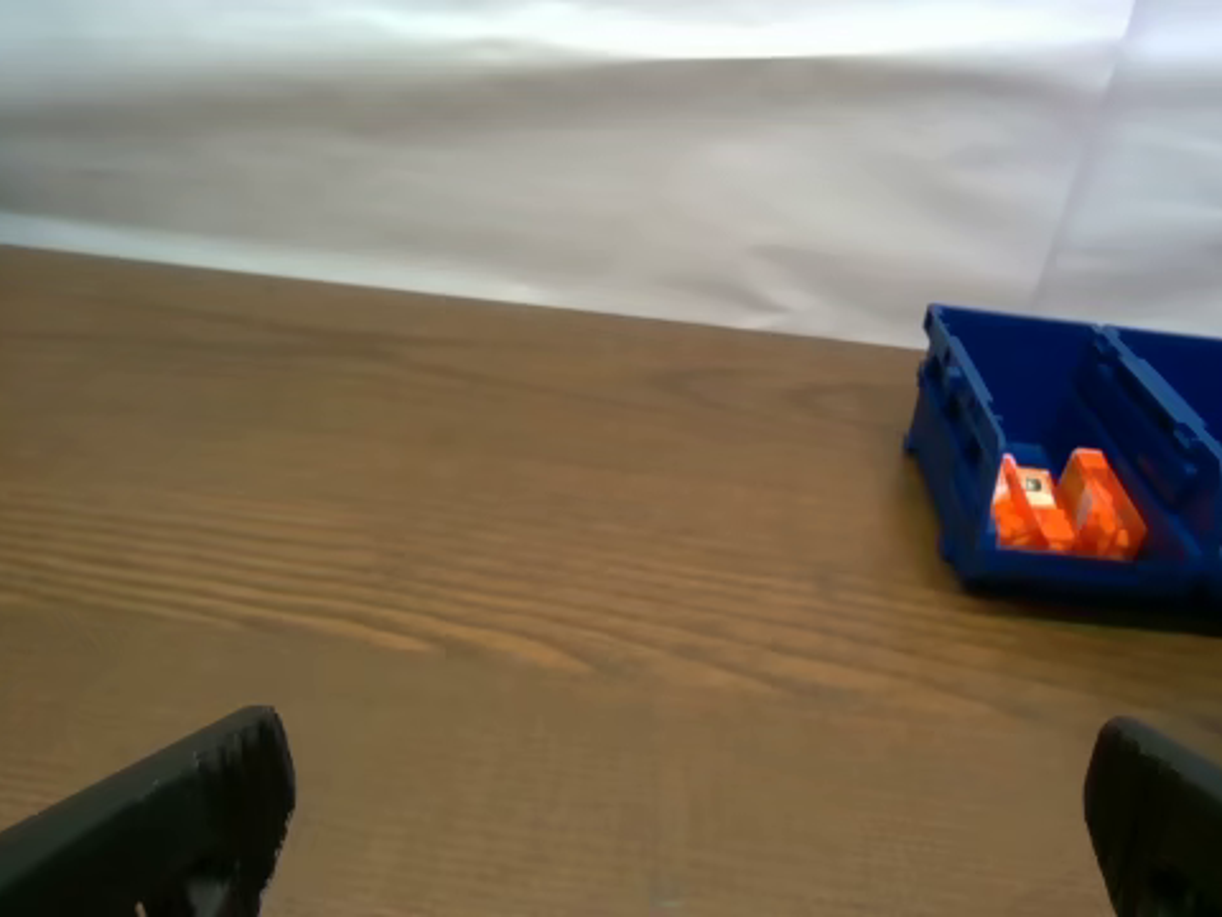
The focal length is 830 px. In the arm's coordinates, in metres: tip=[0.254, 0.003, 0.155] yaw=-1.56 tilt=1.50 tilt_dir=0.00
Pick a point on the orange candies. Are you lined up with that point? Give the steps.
Orange candies: at (1065, 500)
Spot straight below the gripper: below the image
Offset right in the image ≈ 0.192 m
Offset up in the image ≈ 0.288 m
Image right, in the arm's axes = (cos(yaw), sin(yaw)) = (cos(-1.56), sin(-1.56)) = (0.011, -1.000)
Image up, in the arm's axes = (-sin(yaw), cos(yaw)) = (1.000, 0.011)
Move = offset right * image right + offset up * image up = 0.192 * (0.011, -1.000) + 0.288 * (1.000, 0.011) = (0.290, -0.189) m
Goal = tip + move = (0.254, 0.003) + (0.290, -0.189) = (0.544, -0.186) m
Length of the move = sqrt(0.290^2 + (-0.189)^2) = 0.346 m
Lined up (within 0.02 m)? 0.346 >= 0.02, so no
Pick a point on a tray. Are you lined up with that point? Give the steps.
Tray: at (958, 485)
Spot straight below the gripper: below the image
Offset right in the image ≈ 0.130 m
Offset up in the image ≈ 0.268 m
Image right, in the arm's axes = (cos(yaw), sin(yaw)) = (cos(-1.56), sin(-1.56)) = (0.011, -1.000)
Image up, in the arm's axes = (-sin(yaw), cos(yaw)) = (1.000, 0.011)
Move = offset right * image right + offset up * image up = 0.130 * (0.011, -1.000) + 0.268 * (1.000, 0.011) = (0.269, -0.127) m
Goal = tip + move = (0.254, 0.003) + (0.269, -0.127) = (0.523, -0.124) m
Length of the move = sqrt(0.269^2 + (-0.127)^2) = 0.297 m
Lined up (within 0.02 m)? 0.297 >= 0.02, so no
